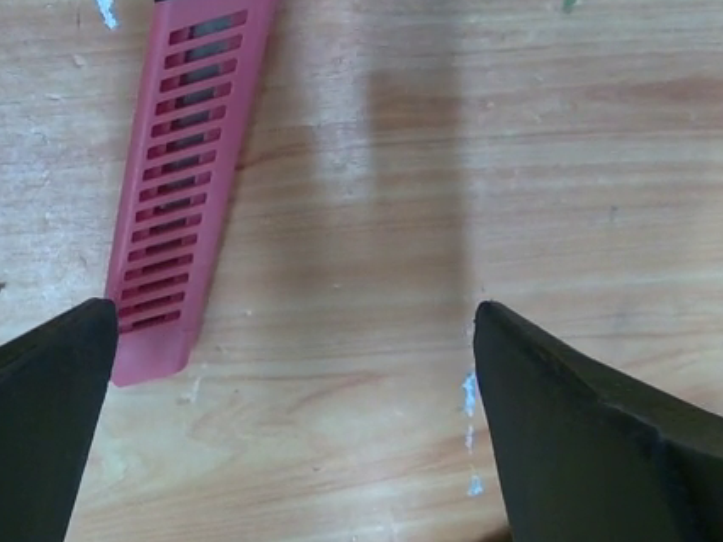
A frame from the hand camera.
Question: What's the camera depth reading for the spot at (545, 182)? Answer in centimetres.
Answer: 16.8 centimetres.

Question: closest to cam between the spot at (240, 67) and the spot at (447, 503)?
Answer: The spot at (240, 67).

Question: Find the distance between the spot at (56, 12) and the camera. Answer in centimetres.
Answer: 13.7 centimetres.

